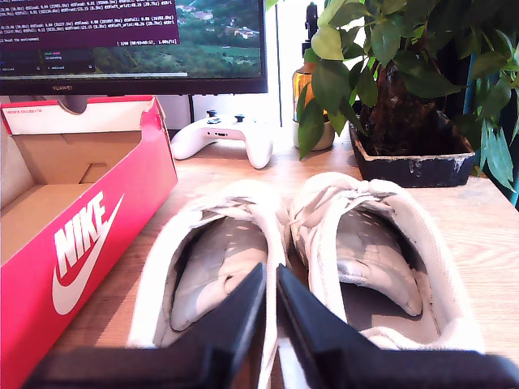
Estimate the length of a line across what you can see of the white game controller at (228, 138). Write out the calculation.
Physical size ≈ 14.4 cm
Endpoints: (179, 132), (273, 144)
Size in pixels = √((273 - 179)² + (144 - 132)²) = 95 px
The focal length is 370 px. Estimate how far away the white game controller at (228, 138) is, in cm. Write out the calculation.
Depth = focal length × physical size / size in pixels = 370 × 14.4 / 95 = 56.1 cm
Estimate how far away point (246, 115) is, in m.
0.56
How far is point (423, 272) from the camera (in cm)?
23.4
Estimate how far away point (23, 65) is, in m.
0.49
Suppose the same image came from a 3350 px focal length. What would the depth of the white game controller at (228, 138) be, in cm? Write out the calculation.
Depth = focal length × physical size / size in pixels = 3350 × 14.4 / 95 = 507.8 cm
